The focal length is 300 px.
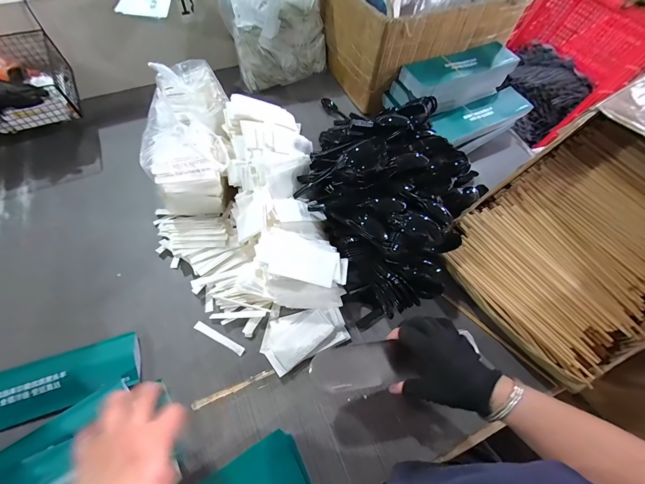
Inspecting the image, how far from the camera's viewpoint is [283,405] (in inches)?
17.20

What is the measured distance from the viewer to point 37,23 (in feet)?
1.886

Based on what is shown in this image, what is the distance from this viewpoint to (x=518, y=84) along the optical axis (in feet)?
4.684

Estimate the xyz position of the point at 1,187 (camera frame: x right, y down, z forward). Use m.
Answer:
(-0.634, -0.107, 0.589)

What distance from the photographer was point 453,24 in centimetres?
62.9

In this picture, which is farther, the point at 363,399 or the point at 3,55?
the point at 3,55

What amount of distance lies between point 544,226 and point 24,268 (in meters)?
0.893

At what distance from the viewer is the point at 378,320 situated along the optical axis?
1.648 feet

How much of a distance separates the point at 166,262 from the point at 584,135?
2.545 ft

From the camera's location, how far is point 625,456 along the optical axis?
0.302 metres

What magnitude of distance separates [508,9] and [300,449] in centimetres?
95.6

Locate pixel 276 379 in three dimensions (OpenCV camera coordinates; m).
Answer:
(-0.071, 0.210, 0.455)

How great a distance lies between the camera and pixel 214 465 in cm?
39.8

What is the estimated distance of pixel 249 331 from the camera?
48.2 cm

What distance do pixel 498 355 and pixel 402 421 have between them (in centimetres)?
19.8

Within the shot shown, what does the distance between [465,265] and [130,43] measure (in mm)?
817

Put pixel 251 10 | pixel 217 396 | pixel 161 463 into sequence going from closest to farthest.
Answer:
1. pixel 161 463
2. pixel 217 396
3. pixel 251 10

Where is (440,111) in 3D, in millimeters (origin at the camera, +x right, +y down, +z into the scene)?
(283, -313, 718)

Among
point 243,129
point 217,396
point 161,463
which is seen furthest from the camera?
point 243,129

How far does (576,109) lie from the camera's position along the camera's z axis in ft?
4.072

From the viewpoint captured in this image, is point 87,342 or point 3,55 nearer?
point 87,342

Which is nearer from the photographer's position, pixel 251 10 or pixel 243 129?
pixel 243 129

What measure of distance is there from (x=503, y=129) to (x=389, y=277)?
51.0cm
